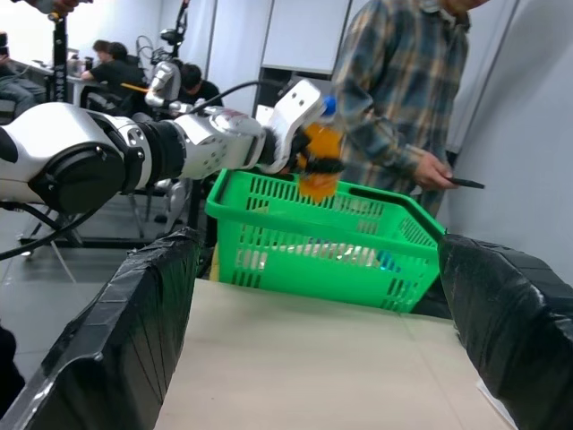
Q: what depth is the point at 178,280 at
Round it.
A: The camera is separated from the point at 178,280 by 3in.
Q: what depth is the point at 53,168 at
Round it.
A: The camera is separated from the point at 53,168 by 10in.
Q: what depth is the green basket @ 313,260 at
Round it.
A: The camera is separated from the green basket @ 313,260 by 21in.
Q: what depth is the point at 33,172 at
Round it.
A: The camera is separated from the point at 33,172 by 10in.
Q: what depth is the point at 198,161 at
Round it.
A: The camera is separated from the point at 198,161 by 14in.
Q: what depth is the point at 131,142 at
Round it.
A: The camera is separated from the point at 131,142 by 12in.
